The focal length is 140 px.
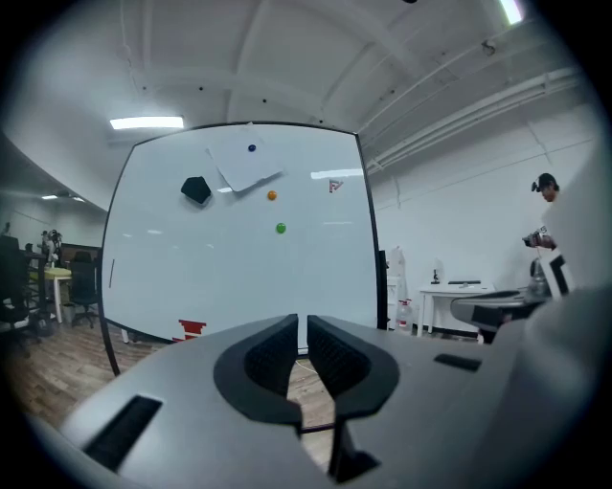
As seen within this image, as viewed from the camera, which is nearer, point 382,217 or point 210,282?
point 210,282

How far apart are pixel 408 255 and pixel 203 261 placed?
9.009 ft

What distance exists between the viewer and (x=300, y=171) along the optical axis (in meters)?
0.501

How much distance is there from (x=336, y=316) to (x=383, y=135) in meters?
3.338

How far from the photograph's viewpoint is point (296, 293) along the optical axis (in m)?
0.433

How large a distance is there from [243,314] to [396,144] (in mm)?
2783

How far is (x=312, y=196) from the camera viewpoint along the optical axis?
493 mm

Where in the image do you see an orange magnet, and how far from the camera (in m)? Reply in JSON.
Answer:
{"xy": [272, 195], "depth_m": 0.467}

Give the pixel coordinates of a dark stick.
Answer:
(112, 272)

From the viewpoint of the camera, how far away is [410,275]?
2.106m

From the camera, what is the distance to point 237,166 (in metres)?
0.461

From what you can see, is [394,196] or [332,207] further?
[394,196]

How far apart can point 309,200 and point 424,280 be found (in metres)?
2.432

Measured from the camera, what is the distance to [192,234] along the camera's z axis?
0.404m

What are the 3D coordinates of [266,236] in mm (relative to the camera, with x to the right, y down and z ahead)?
(-123, -24, 444)

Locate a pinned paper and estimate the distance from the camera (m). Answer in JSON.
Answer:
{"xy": [247, 167], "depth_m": 0.464}

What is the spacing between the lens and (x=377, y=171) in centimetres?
284.0

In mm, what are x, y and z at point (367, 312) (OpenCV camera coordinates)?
(216, 240, 461)

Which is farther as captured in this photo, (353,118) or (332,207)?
(353,118)

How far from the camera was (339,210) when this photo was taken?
0.502m
